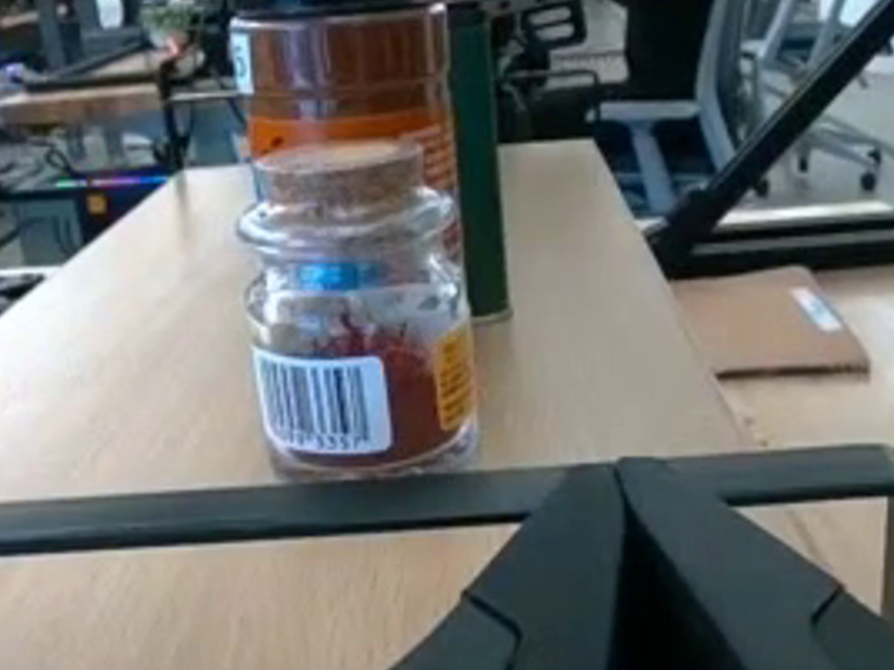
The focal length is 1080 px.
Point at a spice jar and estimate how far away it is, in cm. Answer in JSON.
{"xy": [355, 295], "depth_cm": 19.4}
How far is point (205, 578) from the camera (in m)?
0.170
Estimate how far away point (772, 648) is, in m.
0.067
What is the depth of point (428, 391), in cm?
19.9
